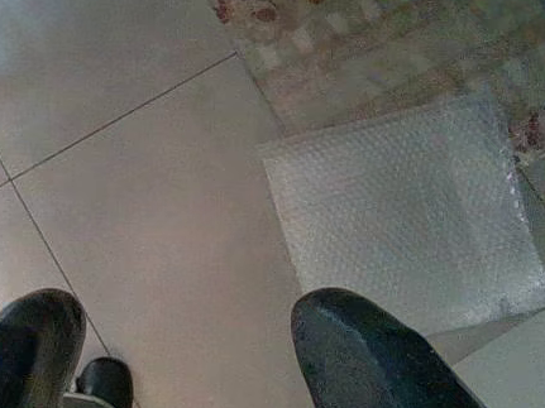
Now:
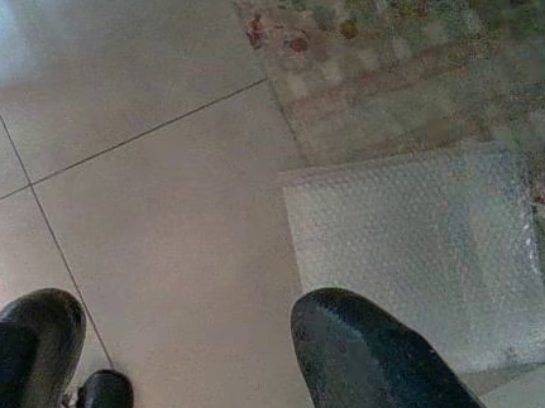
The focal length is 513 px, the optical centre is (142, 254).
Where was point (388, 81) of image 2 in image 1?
[360, 43]
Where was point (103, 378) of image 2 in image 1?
[100, 366]
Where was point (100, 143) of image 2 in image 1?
[77, 131]
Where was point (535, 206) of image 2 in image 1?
[517, 155]
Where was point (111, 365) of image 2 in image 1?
[108, 353]
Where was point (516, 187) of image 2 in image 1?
[496, 138]
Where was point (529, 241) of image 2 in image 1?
[513, 191]
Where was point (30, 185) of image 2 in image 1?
[11, 179]
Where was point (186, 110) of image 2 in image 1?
[160, 91]
